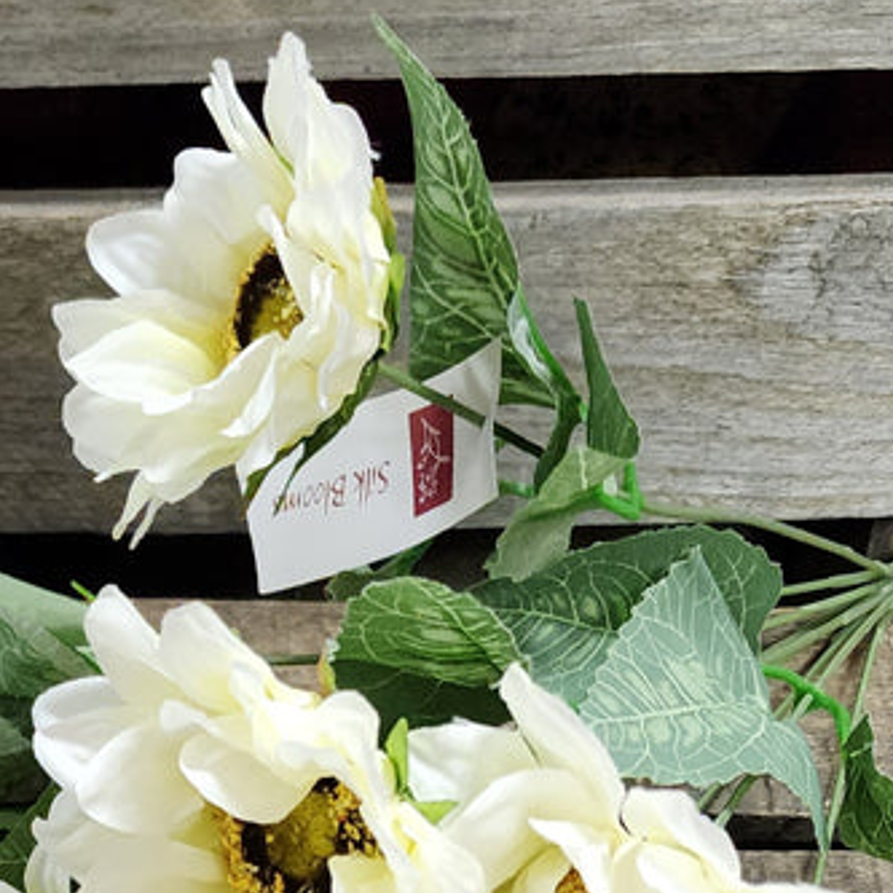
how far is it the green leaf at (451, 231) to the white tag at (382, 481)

7.3cm

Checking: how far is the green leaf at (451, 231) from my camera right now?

60.5cm

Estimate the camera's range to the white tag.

66.2cm

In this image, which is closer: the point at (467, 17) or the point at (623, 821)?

The point at (623, 821)

